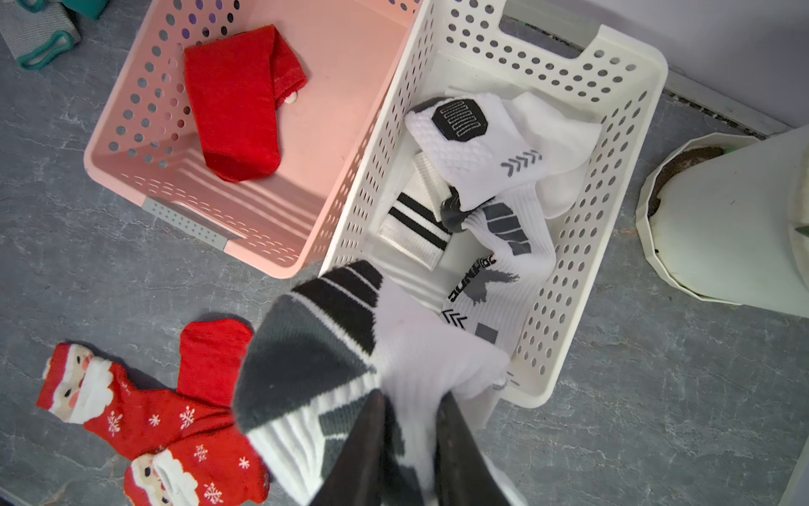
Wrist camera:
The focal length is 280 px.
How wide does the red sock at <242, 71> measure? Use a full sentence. The real-world width of the red sock at <242, 71> is close to 9.6 centimeters.
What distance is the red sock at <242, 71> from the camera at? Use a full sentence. Judging by eye, the red sock at <242, 71> is 29.3 centimeters from the camera.
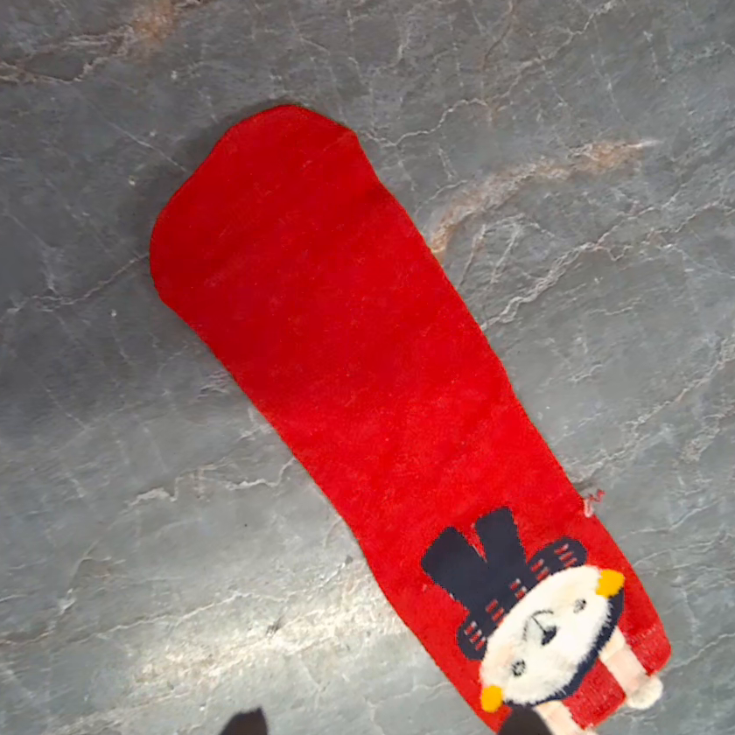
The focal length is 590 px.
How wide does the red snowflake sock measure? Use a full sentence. The real-world width of the red snowflake sock is close to 7.8 centimeters.
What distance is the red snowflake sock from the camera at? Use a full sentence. Judging by eye, the red snowflake sock is 19.7 centimeters from the camera.
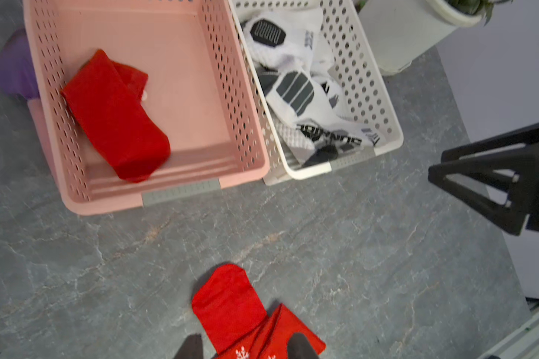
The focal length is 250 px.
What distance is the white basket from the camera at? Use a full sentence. Judging by eye, the white basket is 40.3 centimeters from the camera.
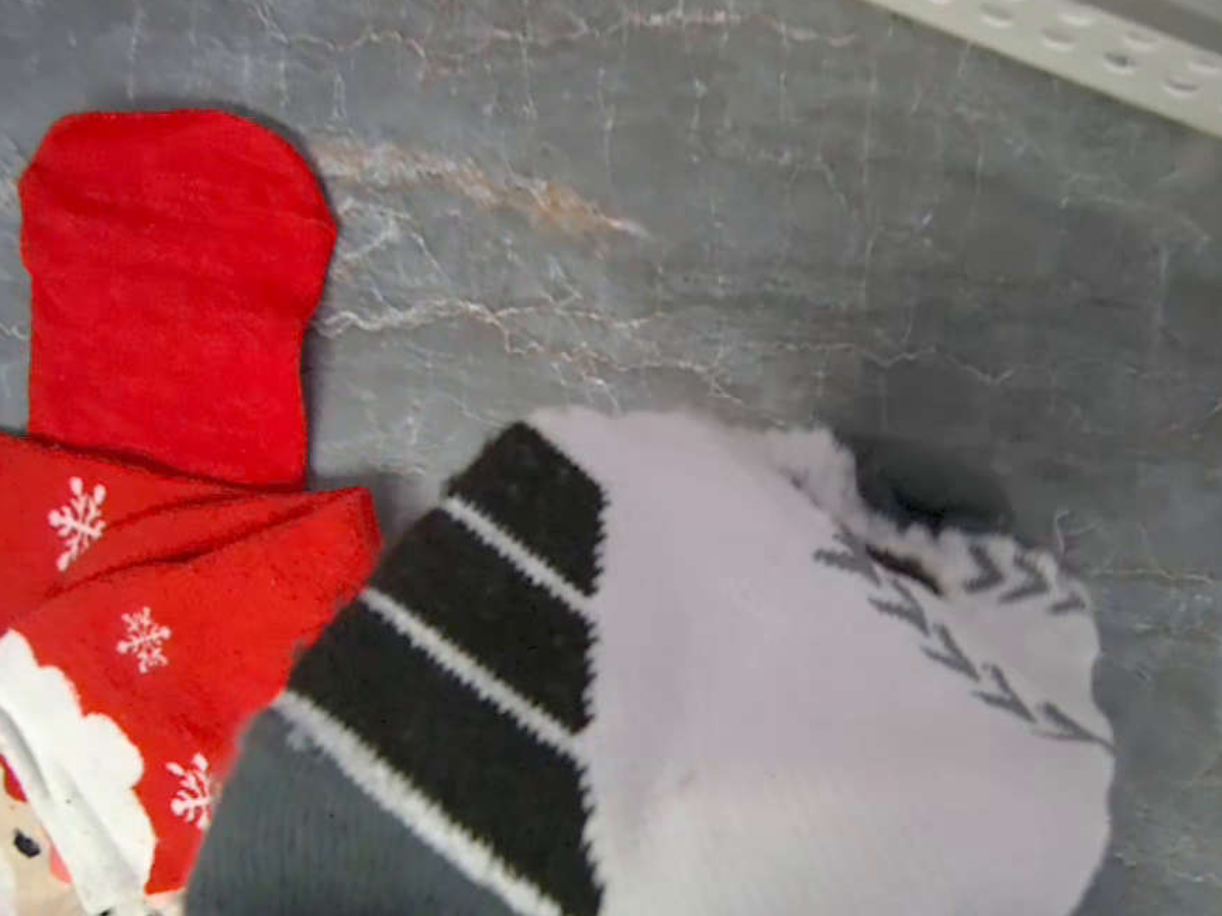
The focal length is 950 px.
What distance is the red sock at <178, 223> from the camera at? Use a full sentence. Judging by eye, the red sock at <178, 223> is 25.2 centimeters from the camera.
